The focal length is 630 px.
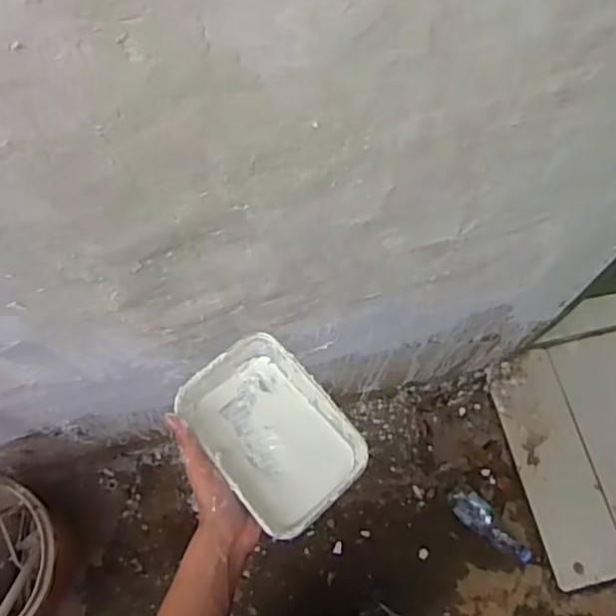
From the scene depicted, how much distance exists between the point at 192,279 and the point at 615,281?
4.864 ft

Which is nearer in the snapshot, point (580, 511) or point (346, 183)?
point (346, 183)

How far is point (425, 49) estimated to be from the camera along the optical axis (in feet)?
1.89

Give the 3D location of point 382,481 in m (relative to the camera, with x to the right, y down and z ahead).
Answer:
(0.201, 0.471, 1.709)

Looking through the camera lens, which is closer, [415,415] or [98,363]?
[98,363]

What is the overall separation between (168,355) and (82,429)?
40.3cm

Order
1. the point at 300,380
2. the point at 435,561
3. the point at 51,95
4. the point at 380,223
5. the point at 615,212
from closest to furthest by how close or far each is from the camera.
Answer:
the point at 51,95 → the point at 300,380 → the point at 380,223 → the point at 615,212 → the point at 435,561

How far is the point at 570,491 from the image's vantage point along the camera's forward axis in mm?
1731

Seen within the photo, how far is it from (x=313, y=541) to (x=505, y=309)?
30.25 inches

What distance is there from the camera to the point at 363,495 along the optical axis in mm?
1695

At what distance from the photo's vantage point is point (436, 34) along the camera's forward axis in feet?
1.85

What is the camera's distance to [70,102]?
20.71 inches

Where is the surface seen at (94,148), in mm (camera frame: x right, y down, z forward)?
(-197, -147, 583)

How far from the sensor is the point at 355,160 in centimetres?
71.3

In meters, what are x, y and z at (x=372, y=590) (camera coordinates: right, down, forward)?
(0.160, 0.706, 1.572)

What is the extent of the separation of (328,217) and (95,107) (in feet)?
1.16

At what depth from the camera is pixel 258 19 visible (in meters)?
0.51

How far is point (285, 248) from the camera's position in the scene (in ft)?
2.84

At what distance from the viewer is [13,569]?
1.39m

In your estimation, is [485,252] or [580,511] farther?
[580,511]

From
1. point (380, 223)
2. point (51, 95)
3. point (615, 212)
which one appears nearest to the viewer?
point (51, 95)

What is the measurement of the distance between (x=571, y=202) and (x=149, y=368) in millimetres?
740

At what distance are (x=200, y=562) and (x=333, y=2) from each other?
0.48 m
